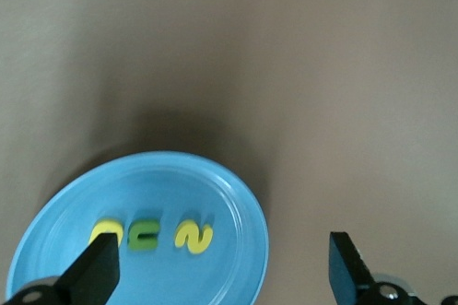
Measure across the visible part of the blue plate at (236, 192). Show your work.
Actual size ≈ 18.8 cm
Edges: (22, 236), (267, 236)
Size in pixels = 267 − 22 = 245 px
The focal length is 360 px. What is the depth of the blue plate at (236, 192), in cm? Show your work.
Distance from the camera = focal length × actual size ÷ size in pixels = 360 × 18.8 ÷ 245 = 27.6 cm
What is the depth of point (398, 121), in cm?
38.8
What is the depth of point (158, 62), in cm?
28.4
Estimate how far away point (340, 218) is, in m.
0.375
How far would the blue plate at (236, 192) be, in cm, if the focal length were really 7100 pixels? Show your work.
Distance from the camera = focal length × actual size ÷ size in pixels = 7100 × 18.8 ÷ 245 = 544.8 cm
